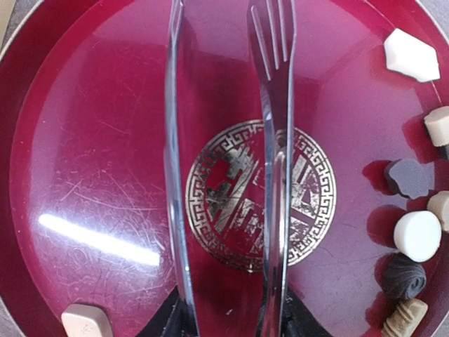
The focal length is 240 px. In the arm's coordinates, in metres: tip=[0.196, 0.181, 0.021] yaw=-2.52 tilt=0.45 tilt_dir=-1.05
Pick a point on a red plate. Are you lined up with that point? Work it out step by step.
Red plate: pixel (85, 239)
Going straight down, the gripper lands at: (230, 284)
Gap right in the picture ≈ -0.070 m
Gap up in the picture ≈ 0.021 m
Picture right, in the arm's axes = (cos(yaw), sin(yaw)) = (cos(-2.52), sin(-2.52)) = (-0.813, -0.582)
Picture up, in the arm's axes = (-sin(yaw), cos(yaw)) = (0.582, -0.813)
Move = gap right × picture right + gap up × picture up = -0.070 × (-0.813, -0.582) + 0.021 × (0.582, -0.813) = (0.069, 0.024) m
New position = tip + move = (0.196, 0.181) + (0.069, 0.024) = (0.265, 0.205) m
Length of the move = √(0.069² + 0.024²) = 0.073 m
Lined up (within 0.02 m)? 0.073 ≥ 0.02, so no
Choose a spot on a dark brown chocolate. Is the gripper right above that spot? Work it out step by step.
Dark brown chocolate: pixel (404, 281)
Going straight down, the gripper lands at: (230, 284)
Gap right in the picture ≈ 0.094 m
Gap up in the picture ≈ -0.010 m
Picture right, in the arm's axes = (cos(yaw), sin(yaw)) = (cos(-2.52), sin(-2.52)) = (-0.813, -0.582)
Picture up, in the arm's axes = (-sin(yaw), cos(yaw)) = (0.582, -0.813)
Move = gap right × picture right + gap up × picture up = 0.094 × (-0.813, -0.582) + (-0.010) × (0.582, -0.813) = (-0.082, -0.047) m
New position = tip + move = (0.196, 0.181) + (-0.082, -0.047) = (0.114, 0.134) m
Length of the move = √((-0.082)² + (-0.047)²) = 0.095 m
Lined up (within 0.02 m)? 0.095 ≥ 0.02, so no
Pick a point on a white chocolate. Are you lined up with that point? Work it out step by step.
White chocolate: pixel (410, 57)
Going straight down, the gripper lands at: (230, 284)
Gap right in the picture ≈ 0.101 m
Gap up in the picture ≈ 0.112 m
Picture right, in the arm's axes = (cos(yaw), sin(yaw)) = (cos(-2.52), sin(-2.52)) = (-0.813, -0.582)
Picture up, in the arm's axes = (-sin(yaw), cos(yaw)) = (0.582, -0.813)
Move = gap right × picture right + gap up × picture up = 0.101 × (-0.813, -0.582) + 0.112 × (0.582, -0.813) = (-0.017, -0.150) m
New position = tip + move = (0.196, 0.181) + (-0.017, -0.150) = (0.179, 0.031) m
Length of the move = √((-0.017)² + (-0.150)²) = 0.151 m
Lined up (within 0.02 m)? 0.151 ≥ 0.02, so no
